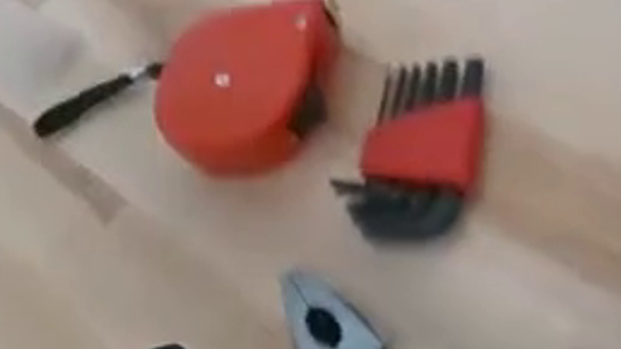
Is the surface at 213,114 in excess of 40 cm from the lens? Nope.
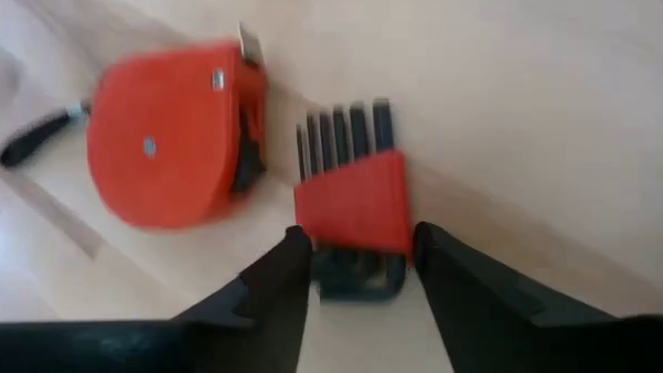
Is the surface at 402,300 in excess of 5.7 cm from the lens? Yep.
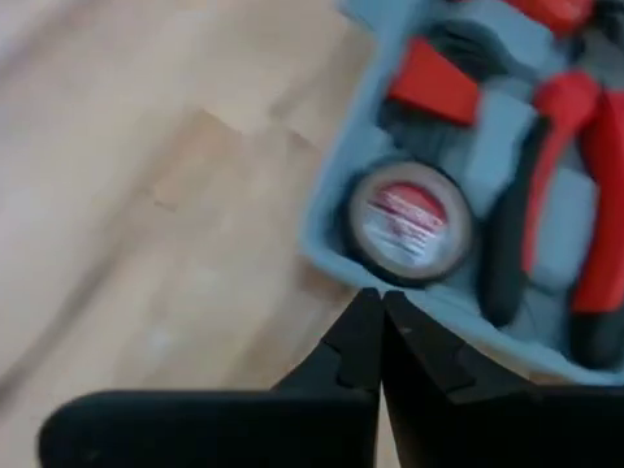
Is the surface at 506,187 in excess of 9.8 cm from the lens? Yep.
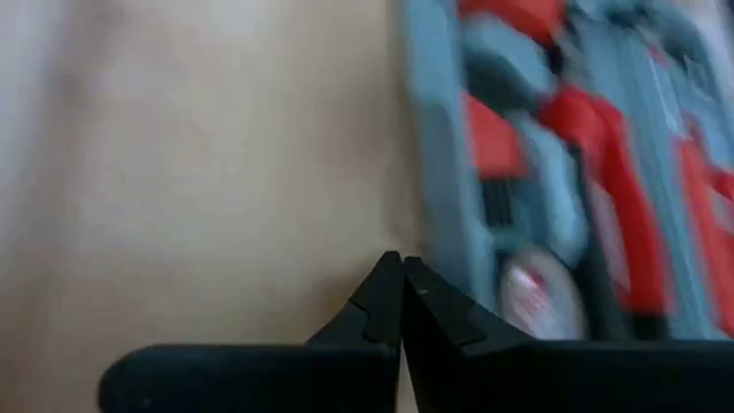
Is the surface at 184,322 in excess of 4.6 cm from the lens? Yep.
